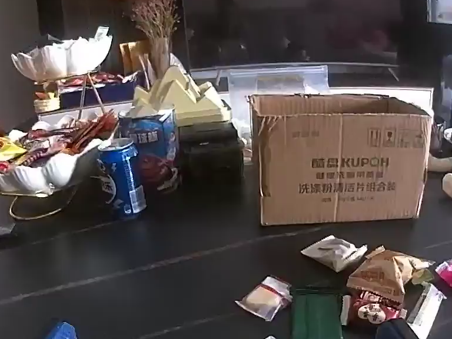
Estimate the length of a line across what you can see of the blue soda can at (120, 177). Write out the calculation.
True size ≈ 5.5 cm
Edges: (100, 181), (138, 175)
Size in the image = √((138 - 100)² + (181 - 175)²) = 38 px
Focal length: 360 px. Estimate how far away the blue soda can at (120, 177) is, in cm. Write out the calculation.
Depth = focal length × true size / size in the image = 360 × 5.5 / 38 = 52.1 cm
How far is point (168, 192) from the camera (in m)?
0.60
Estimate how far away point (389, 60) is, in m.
1.72
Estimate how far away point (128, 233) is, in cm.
49.8
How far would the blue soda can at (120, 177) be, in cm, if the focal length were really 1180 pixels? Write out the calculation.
Depth = focal length × true size / size in the image = 1180 × 5.5 / 38 = 170.8 cm
